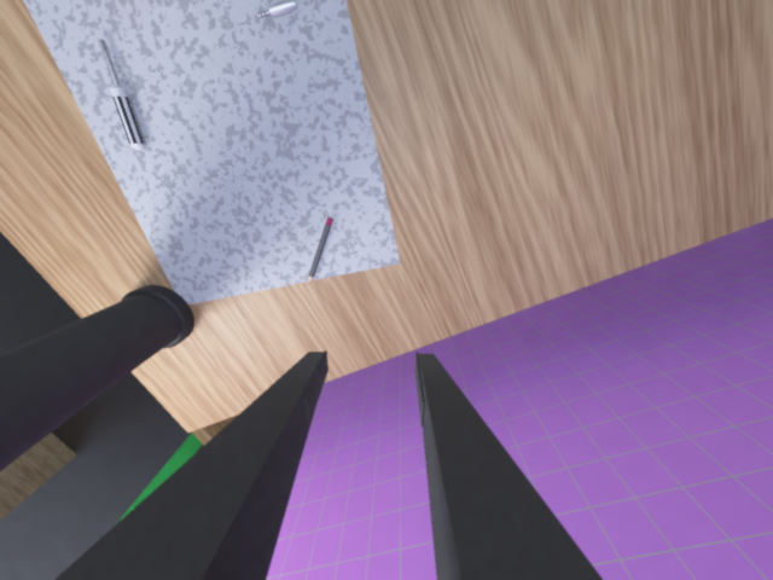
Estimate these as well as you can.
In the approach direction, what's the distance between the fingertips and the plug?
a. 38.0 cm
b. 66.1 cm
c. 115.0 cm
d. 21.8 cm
d
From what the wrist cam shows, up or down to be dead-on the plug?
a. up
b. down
a
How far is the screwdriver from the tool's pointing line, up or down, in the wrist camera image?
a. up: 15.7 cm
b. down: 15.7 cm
a
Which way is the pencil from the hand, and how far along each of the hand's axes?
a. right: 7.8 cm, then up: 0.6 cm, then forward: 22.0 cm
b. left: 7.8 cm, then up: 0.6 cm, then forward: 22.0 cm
b
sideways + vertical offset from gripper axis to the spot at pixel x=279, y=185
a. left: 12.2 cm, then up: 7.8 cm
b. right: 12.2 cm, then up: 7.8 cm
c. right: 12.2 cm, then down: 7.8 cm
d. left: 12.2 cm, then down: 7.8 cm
a
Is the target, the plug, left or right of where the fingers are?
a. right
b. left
b
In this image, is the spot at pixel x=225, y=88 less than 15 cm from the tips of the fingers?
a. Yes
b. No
b
